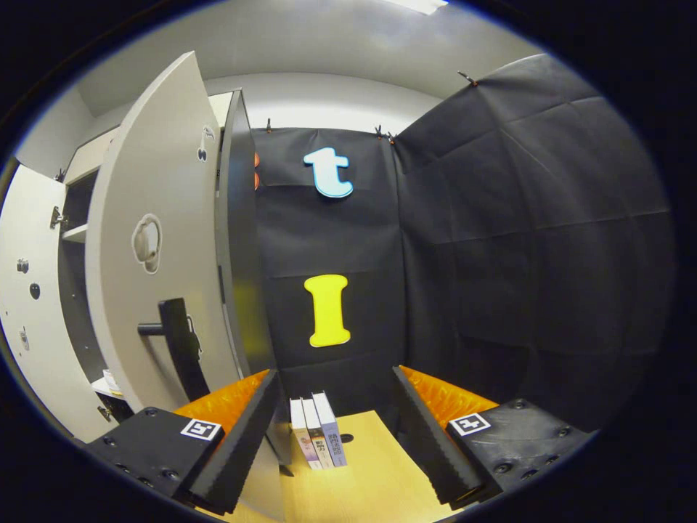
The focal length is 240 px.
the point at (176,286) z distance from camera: 0.175 m
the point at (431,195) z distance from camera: 0.818 m
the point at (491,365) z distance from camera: 0.578 m
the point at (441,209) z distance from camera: 0.780 m
